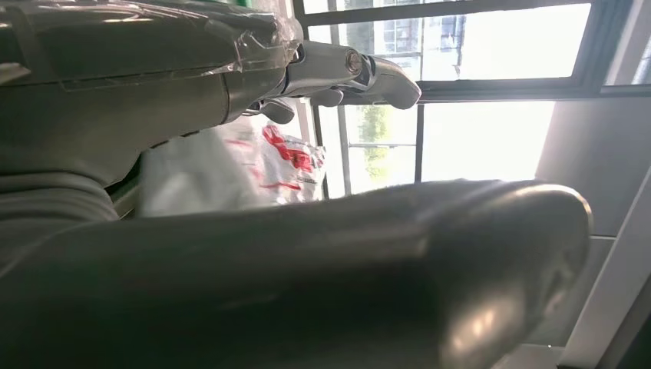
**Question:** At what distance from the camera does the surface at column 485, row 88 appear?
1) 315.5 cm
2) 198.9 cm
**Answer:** 2

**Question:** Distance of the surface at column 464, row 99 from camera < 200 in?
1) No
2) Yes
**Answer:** 2

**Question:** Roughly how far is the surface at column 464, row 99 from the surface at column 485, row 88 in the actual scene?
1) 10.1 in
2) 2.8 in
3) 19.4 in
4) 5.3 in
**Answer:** 4

